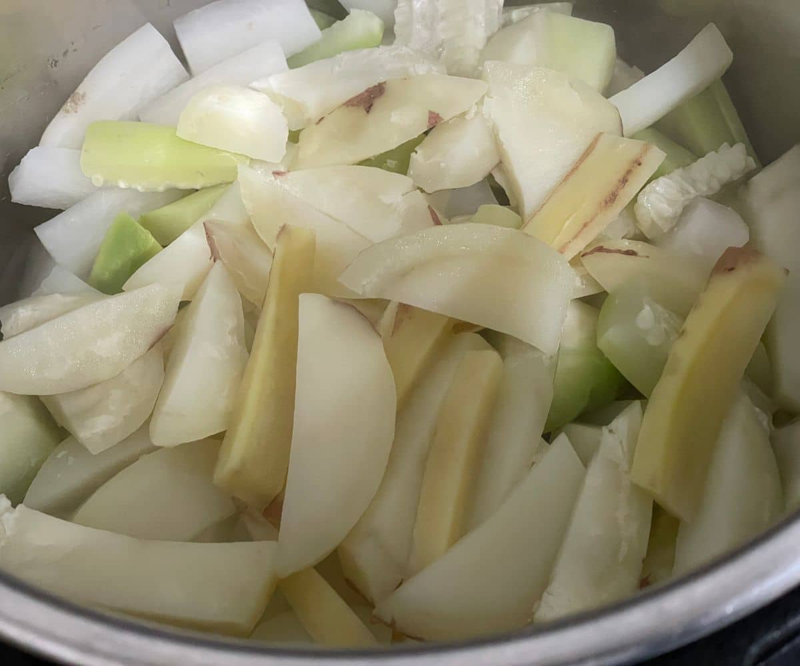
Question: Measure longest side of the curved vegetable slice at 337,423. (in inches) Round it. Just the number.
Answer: 3

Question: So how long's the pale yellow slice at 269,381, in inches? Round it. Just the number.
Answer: 3

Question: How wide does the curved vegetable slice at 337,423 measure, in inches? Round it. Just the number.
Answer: 1

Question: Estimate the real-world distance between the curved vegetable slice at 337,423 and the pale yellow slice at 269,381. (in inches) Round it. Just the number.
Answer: 1

